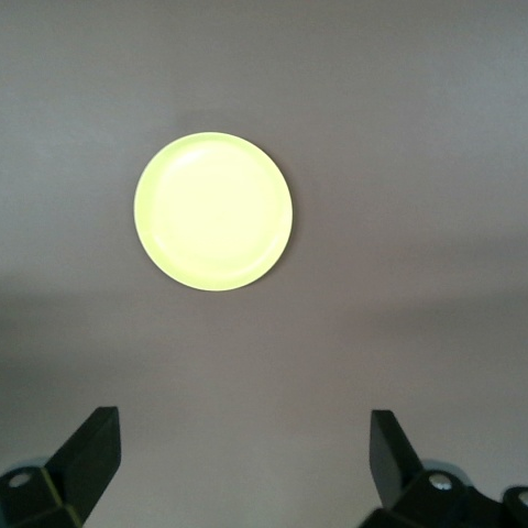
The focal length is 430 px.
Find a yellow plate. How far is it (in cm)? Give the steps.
Pixel: (212, 206)
Edges: (134, 211), (292, 211)
Size in pixels = 292 - 134 = 158 px
True size: about 18.7 cm
Distance = focal length * true size / size in pixels = 430 * 18.7 / 158 = 50.9 cm
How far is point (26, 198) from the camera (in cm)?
52.2
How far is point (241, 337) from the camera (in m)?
0.55
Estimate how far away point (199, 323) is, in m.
0.55
